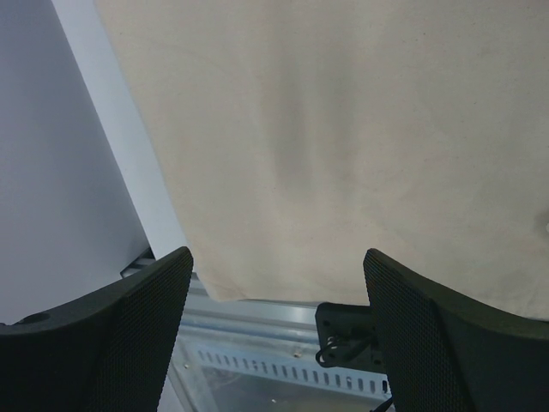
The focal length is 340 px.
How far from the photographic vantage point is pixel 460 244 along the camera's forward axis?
217 millimetres

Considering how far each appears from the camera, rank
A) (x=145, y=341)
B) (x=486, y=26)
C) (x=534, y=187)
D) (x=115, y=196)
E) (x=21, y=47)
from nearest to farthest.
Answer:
(x=145, y=341) → (x=486, y=26) → (x=534, y=187) → (x=21, y=47) → (x=115, y=196)

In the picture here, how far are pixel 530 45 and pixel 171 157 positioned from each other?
0.759 ft

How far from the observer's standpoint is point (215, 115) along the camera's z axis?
9.05 inches

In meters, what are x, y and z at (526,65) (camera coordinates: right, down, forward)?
(0.121, -0.070, 0.163)

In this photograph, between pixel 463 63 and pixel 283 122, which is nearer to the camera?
pixel 463 63

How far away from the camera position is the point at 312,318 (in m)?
0.295

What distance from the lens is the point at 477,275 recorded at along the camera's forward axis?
22.4cm

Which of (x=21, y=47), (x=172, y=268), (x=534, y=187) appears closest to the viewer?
(x=172, y=268)

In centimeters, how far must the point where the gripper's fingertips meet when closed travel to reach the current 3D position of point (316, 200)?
9.4

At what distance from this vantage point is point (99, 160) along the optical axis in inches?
12.30

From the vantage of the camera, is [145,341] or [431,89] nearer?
[145,341]

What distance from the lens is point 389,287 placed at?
0.115 metres

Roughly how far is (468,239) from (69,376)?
0.728 ft

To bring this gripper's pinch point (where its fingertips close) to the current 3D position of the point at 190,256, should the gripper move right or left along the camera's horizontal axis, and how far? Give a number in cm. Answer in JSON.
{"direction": "left", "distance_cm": 3.9}

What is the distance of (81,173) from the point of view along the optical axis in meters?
0.305

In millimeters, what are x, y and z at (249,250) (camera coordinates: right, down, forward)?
(-26, 35, 278)

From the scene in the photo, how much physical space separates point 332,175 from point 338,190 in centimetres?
1.2

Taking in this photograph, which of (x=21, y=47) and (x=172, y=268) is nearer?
(x=172, y=268)

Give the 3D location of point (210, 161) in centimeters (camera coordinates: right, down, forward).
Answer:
(-5.2, -3.5, 24.9)

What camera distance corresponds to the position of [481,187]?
0.197 meters

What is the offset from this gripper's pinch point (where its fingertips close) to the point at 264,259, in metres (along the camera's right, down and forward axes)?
(-0.012, 0.022, 0.128)

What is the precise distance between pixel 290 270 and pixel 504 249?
0.151 m

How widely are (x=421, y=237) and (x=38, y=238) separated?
0.982 feet

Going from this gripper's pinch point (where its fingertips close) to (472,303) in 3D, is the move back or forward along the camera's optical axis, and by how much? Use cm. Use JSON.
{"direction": "back", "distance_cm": 6.3}

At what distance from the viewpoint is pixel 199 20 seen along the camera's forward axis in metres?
0.203

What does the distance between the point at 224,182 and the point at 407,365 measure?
18.7 centimetres
